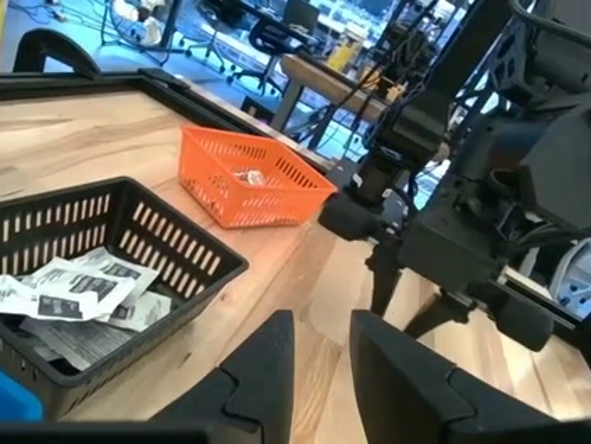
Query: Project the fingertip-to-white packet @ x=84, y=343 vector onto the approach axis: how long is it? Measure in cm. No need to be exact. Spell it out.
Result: Twelve centimetres
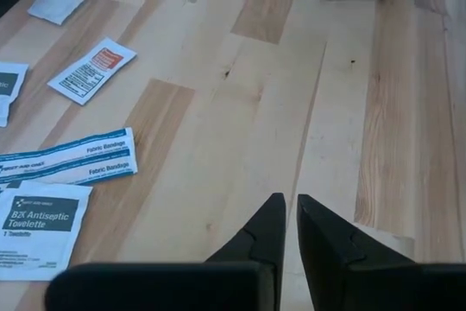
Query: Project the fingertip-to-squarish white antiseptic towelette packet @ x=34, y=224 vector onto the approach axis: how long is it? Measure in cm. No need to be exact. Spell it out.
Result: Four centimetres
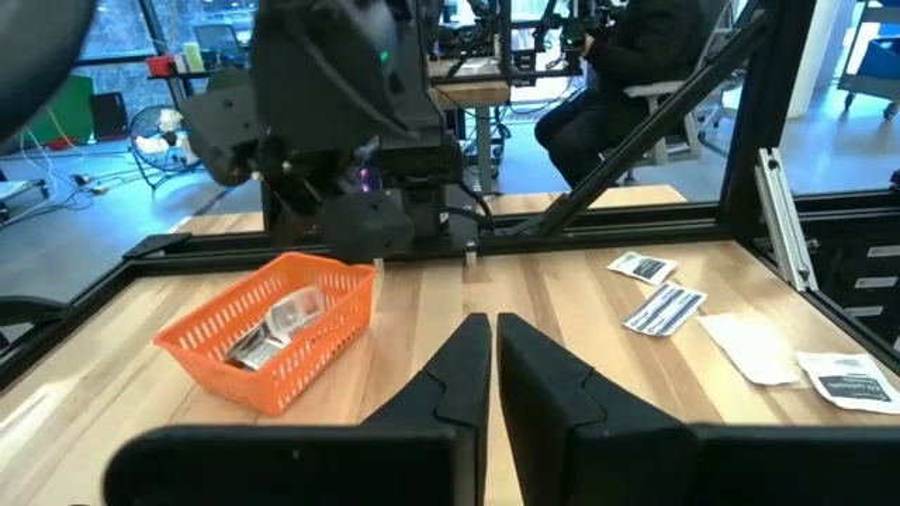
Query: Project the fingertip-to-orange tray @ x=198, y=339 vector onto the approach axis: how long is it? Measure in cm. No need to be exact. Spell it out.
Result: Twenty-four centimetres
